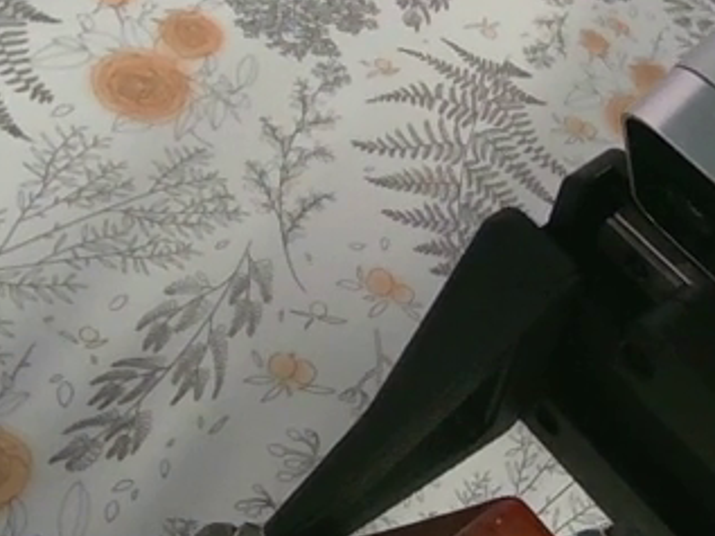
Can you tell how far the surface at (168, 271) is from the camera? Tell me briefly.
The z-distance from the camera to the surface at (168, 271) is 36.2 cm.
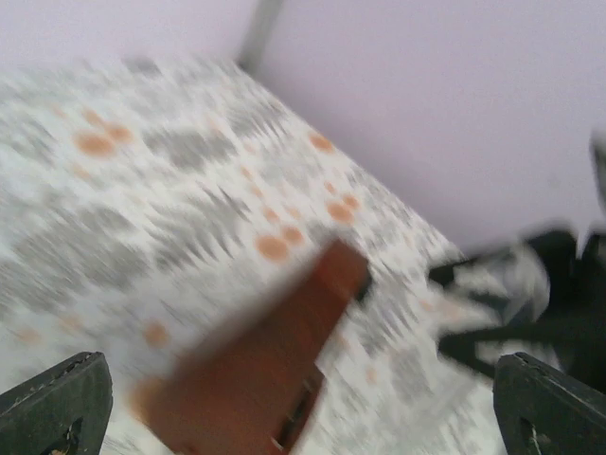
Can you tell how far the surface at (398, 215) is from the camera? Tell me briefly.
The z-distance from the camera to the surface at (398, 215) is 65.3 cm.
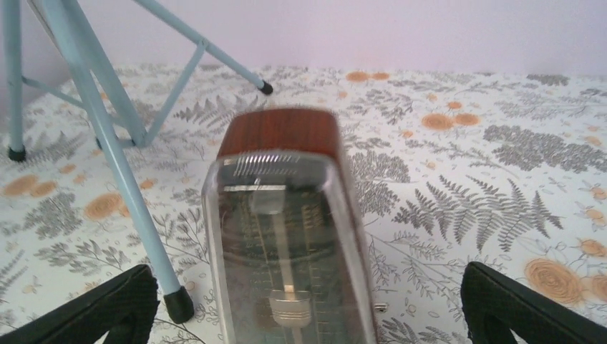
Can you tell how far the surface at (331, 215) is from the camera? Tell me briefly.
The z-distance from the camera to the surface at (331, 215) is 9.1 cm.
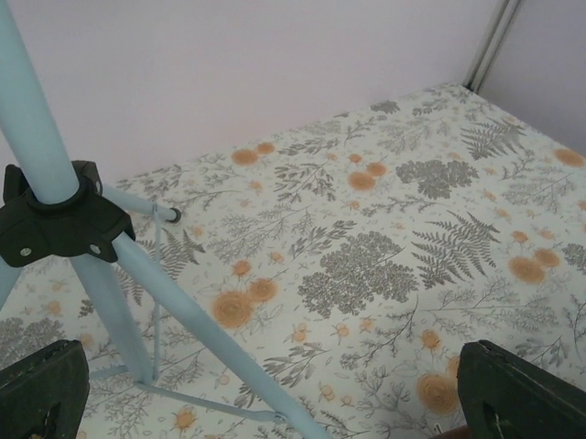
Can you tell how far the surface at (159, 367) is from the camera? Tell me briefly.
The z-distance from the camera to the surface at (159, 367) is 37.9 cm.
